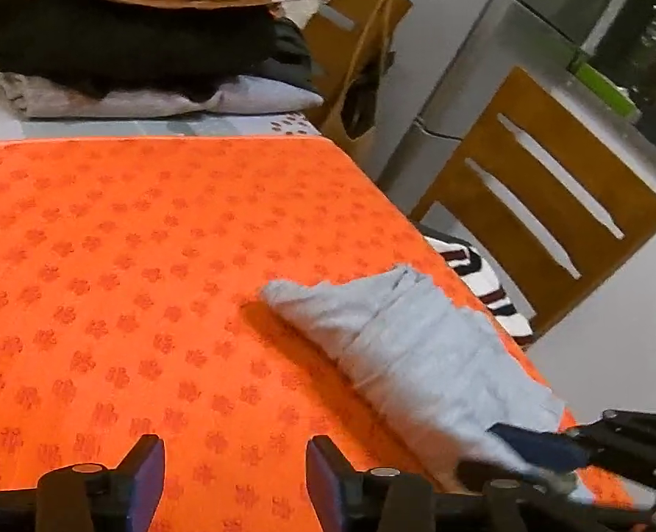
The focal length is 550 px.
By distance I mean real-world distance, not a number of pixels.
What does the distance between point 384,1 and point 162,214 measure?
30.97 inches

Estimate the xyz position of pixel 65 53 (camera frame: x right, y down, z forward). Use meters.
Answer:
(-0.173, -0.151, 0.326)

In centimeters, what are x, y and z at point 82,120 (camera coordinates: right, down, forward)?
(-18.0, -11.4, 37.5)

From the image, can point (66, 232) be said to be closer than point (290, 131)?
Yes

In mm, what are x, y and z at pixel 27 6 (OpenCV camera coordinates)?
(-199, -188, 312)

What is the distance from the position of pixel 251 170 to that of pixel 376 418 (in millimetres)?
223

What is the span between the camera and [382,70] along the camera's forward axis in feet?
3.184

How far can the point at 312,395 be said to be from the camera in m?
0.290

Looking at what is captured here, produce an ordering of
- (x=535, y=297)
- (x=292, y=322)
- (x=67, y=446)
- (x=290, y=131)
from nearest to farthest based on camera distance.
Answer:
(x=67, y=446)
(x=292, y=322)
(x=290, y=131)
(x=535, y=297)

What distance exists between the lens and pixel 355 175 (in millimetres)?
510

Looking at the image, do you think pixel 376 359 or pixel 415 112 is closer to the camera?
pixel 376 359

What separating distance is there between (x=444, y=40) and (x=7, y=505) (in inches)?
49.20

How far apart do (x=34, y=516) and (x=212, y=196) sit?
1.033 ft

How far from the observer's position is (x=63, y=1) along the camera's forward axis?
311 mm

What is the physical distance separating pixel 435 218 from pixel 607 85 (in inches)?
31.73

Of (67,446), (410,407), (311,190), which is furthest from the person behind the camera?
(311,190)

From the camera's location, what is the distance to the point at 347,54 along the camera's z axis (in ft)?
3.241

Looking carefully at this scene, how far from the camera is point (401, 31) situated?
1.215m

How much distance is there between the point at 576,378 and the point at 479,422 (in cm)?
156.2

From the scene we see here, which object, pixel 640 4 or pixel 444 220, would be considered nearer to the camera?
pixel 444 220

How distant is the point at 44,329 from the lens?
0.234 m

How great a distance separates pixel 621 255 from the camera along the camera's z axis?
2.917 ft

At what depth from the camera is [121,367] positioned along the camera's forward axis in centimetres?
24.2
